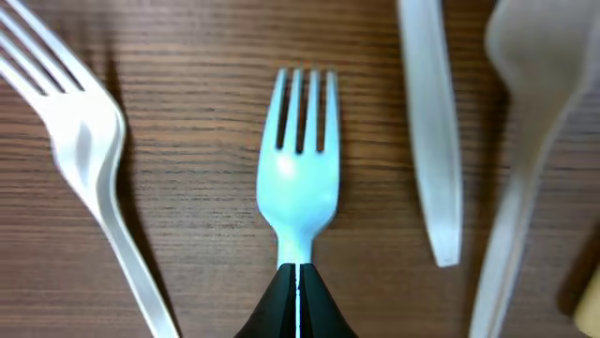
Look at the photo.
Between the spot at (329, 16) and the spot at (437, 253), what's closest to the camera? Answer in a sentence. It looks like the spot at (329, 16) is nearer.
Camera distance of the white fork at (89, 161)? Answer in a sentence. I'd say 3.9 inches.
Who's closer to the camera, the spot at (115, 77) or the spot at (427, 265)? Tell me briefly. The spot at (115, 77).
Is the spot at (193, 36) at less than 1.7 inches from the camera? No.
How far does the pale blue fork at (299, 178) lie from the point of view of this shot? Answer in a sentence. The pale blue fork at (299, 178) sits about 3.7 inches away.
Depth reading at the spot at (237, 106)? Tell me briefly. 3.8 inches or so.
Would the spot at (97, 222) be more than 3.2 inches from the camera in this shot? Yes.
